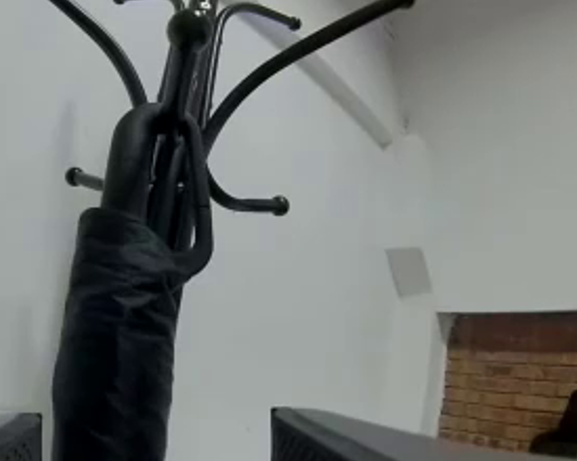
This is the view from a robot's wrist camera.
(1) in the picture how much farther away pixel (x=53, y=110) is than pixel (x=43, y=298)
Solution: 5.7 centimeters
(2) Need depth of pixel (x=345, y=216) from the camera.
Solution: 118.7 centimeters
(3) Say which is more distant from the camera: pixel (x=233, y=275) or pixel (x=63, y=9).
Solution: pixel (x=233, y=275)
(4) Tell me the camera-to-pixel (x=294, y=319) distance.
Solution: 87.4 centimeters
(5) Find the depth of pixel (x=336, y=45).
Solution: 131.9 centimeters
